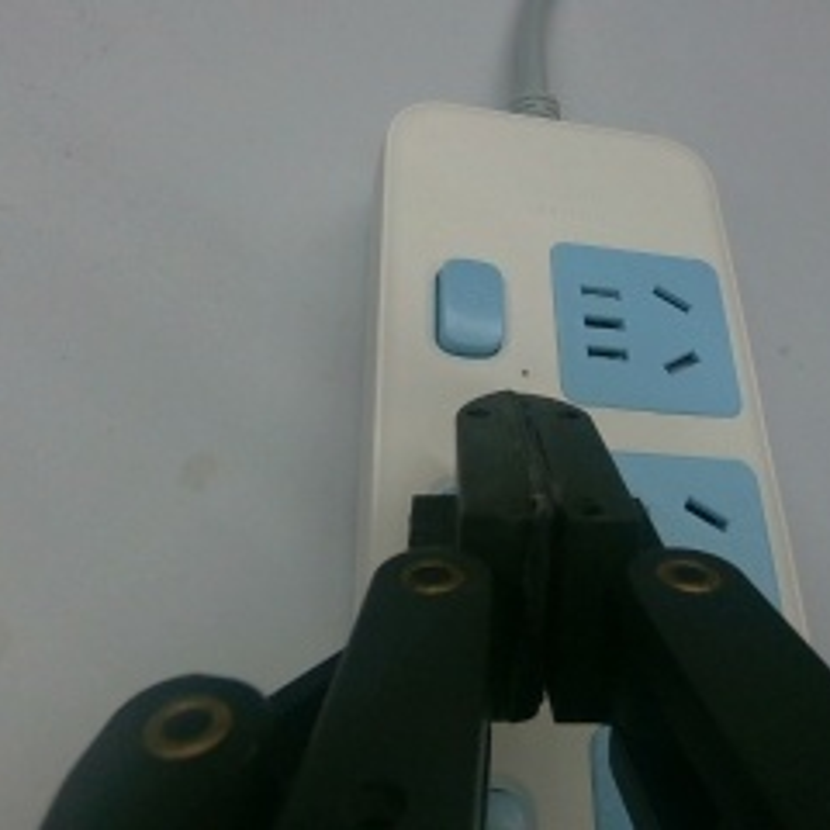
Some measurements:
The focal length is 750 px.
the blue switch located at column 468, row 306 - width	1.1 cm
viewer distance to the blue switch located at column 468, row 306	12.9 cm
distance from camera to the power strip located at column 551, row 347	13.2 cm
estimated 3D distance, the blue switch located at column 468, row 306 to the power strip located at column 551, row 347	1.6 cm
